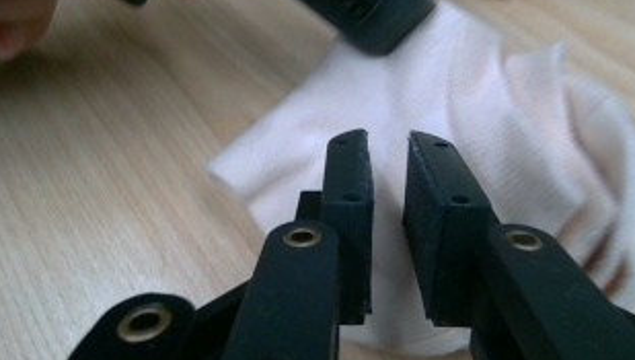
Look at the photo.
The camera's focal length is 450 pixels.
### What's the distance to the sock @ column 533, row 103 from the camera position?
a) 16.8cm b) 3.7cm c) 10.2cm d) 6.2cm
c

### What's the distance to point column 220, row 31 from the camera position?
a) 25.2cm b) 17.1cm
b

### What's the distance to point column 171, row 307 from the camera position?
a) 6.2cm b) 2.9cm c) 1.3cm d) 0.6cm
a

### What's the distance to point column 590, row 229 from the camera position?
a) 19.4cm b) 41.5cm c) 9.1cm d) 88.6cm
c

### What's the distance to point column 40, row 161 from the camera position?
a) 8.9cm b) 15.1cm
b

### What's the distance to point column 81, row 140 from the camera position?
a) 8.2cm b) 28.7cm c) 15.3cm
c

